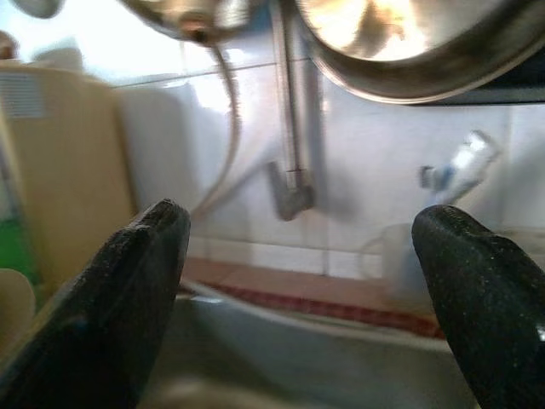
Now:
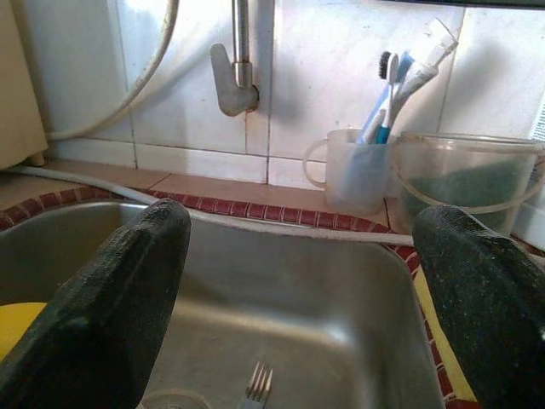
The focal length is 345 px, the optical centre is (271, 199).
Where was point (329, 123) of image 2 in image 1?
[384, 217]
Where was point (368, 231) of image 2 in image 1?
[428, 334]
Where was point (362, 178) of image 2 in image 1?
[419, 277]
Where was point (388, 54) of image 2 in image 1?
[428, 168]
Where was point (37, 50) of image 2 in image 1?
[133, 167]
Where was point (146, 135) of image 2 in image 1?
[216, 231]
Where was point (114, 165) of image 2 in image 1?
[190, 257]
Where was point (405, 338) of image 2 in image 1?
out of view
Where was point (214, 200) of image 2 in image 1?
[276, 296]
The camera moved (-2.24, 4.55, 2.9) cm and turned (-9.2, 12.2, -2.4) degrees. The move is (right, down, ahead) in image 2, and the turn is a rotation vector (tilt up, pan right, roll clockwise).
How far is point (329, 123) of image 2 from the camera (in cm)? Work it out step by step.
Match in image 1: (384, 217)
Lens distortion: small
Corrected for the turn = (384, 217) rotated by (9.2, -12.2, 2.4) degrees = (307, 165)
Parallax in y = 165 − 123 = 42 px
Pixels from centre = 165 − 199 = -34 px
Depth = (focal length × move down − pixels from centre × move ahead) ÷ parallax = (345 × 4.55 − (-34) × 2.9) ÷ 42 = (1569.75 − (-98.6)) ÷ 42 = 1668.35 ÷ 42 = 39.7 cm
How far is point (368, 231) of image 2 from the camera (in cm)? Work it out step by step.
Match in image 1: (428, 334)
Lens distortion: small
Corrected for the turn = (428, 334) rotated by (9.2, -12.2, 2.4) degrees = (337, 271)
Parallax in y = 271 − 231 = 40 px
Pixels from centre = 271 − 199 = 72 px
Depth = (focal length × move down − pixels from centre × move ahead) ÷ parallax = (345 × 4.55 − 72 × 2.9) ÷ 40 = (1569.75 − 208.8) ÷ 40 = 1360.95 ÷ 40 = 34.0 cm
